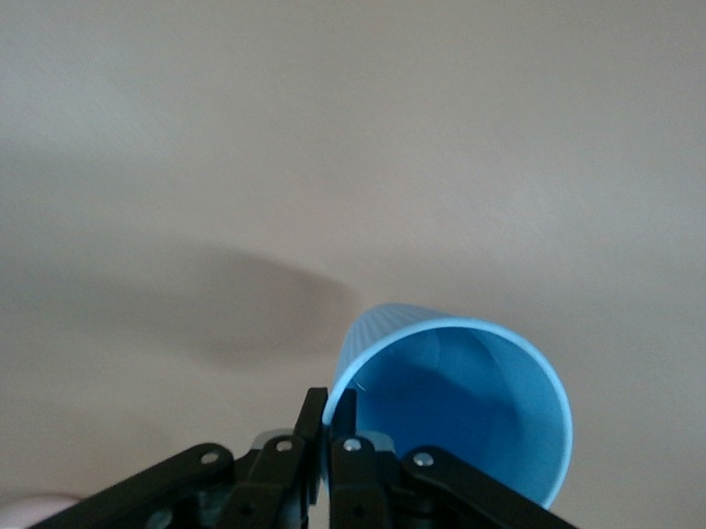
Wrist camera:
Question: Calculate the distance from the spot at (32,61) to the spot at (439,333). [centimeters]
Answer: 27.8 centimeters

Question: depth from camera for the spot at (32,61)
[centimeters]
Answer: 24.1 centimeters

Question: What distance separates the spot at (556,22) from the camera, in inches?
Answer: 11.1 inches

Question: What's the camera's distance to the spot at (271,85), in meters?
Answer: 0.263 meters

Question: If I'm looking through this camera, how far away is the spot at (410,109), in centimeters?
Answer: 27.9 centimeters

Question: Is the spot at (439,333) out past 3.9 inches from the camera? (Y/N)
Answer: Y

